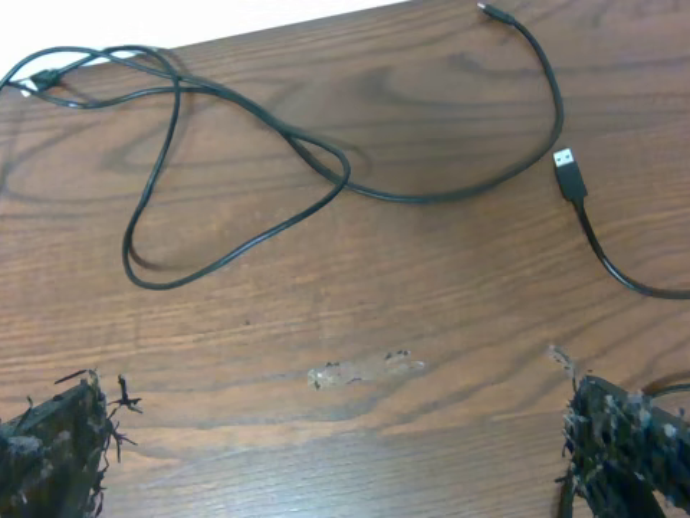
Compared with the jaws, the small scuff @ (377, 367) is off to the right.
The forward offset of the small scuff @ (377, 367) from the gripper's fingertips along the gripper's axis is 19.4 cm.
